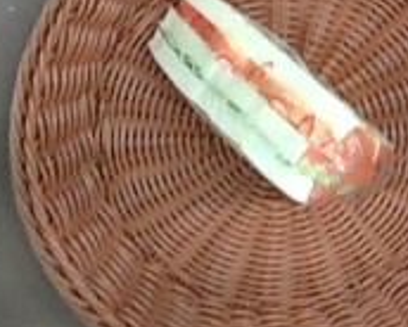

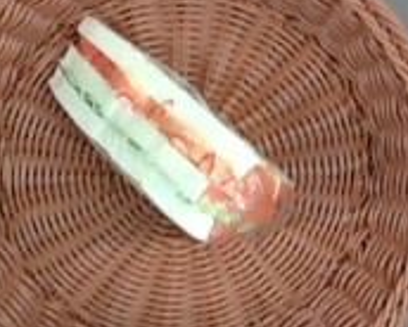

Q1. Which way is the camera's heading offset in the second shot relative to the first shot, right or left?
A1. right

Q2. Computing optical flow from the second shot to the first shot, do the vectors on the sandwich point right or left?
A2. right

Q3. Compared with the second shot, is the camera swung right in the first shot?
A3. no

